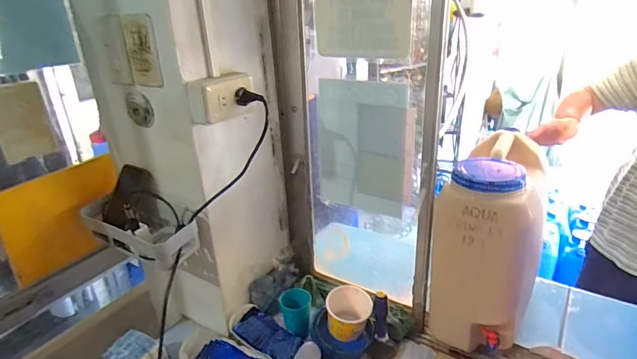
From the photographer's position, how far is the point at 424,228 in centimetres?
82.5

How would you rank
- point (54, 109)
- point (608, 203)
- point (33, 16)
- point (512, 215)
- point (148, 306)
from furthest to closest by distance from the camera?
point (54, 109)
point (608, 203)
point (148, 306)
point (33, 16)
point (512, 215)

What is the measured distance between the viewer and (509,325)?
819mm

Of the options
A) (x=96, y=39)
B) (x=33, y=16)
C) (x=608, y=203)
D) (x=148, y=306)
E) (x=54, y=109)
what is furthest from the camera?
(x=54, y=109)

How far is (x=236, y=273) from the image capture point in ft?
3.037

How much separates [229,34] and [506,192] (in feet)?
1.883

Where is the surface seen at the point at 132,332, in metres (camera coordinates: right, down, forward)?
(-0.383, 0.314, 0.837)

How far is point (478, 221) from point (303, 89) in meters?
0.449

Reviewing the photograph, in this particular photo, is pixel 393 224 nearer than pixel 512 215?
No

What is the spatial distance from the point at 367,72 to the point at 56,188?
2.241ft

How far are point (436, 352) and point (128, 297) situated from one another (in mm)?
771

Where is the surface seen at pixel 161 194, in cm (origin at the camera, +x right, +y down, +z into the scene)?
(-32.9, 3.1, 85.5)

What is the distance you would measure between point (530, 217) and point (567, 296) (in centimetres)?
43.5

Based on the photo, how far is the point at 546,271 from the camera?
7.530ft

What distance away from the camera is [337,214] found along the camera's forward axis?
961 mm

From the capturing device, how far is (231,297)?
3.029 ft

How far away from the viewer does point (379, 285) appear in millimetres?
951

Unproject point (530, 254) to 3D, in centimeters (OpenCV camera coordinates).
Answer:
(38.4, 13.5, 73.9)

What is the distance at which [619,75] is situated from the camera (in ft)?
3.846

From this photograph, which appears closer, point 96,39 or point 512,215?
point 512,215

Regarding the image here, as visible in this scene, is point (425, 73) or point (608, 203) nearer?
point (425, 73)

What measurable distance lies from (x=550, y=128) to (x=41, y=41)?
1211 mm

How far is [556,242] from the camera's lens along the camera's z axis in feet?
8.157
